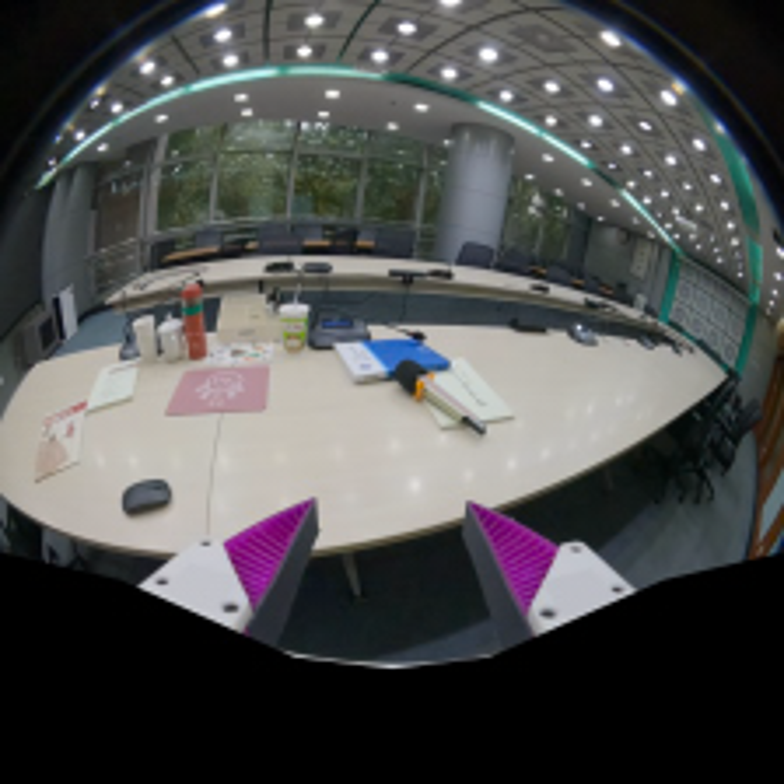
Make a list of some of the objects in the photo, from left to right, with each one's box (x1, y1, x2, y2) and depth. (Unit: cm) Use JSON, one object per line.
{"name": "black chair", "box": [150, 238, 175, 270], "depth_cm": 348.7}
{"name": "pink mouse pad", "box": [168, 364, 270, 416], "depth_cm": 68.0}
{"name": "red bottle", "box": [182, 284, 206, 360], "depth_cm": 74.0}
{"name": "black chair", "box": [192, 228, 220, 248], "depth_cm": 347.3}
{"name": "black chair", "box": [259, 224, 301, 256], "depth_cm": 258.7}
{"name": "black chair", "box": [329, 228, 357, 256], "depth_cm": 304.0}
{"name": "white paper", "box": [332, 343, 388, 382], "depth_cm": 81.2}
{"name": "blue folder", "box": [364, 340, 452, 378], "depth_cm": 90.7}
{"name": "black chair", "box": [374, 228, 416, 259], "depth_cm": 348.6}
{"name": "black microphone", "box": [392, 360, 486, 434], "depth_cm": 72.7}
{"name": "white paper", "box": [427, 357, 514, 427], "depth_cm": 85.1}
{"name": "black chair", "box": [455, 242, 494, 270], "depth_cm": 364.5}
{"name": "black chair", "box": [494, 248, 528, 276], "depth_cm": 398.6}
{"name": "black chair", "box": [546, 262, 574, 287], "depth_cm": 350.6}
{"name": "black computer mouse", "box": [567, 322, 598, 346], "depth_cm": 142.9}

